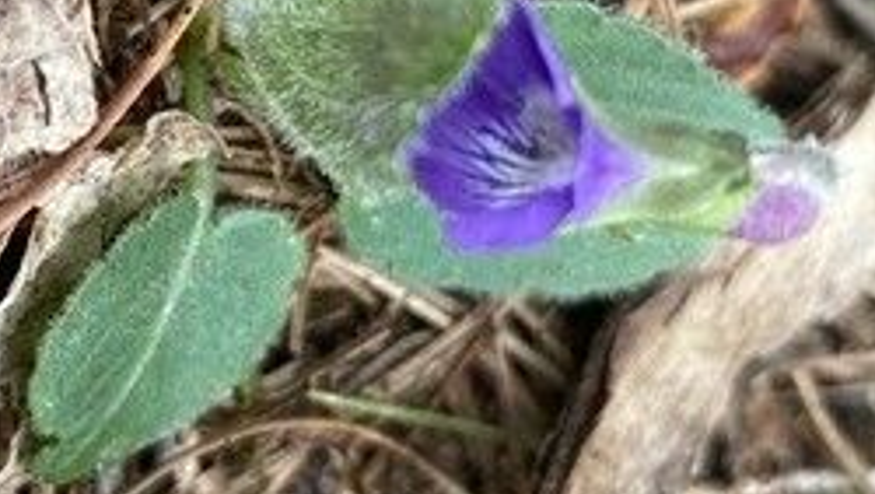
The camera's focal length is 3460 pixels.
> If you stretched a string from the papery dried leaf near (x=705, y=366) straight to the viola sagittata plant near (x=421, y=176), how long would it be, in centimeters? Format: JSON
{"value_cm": 4.2}
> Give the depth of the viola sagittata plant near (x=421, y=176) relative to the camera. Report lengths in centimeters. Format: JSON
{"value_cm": 22.8}
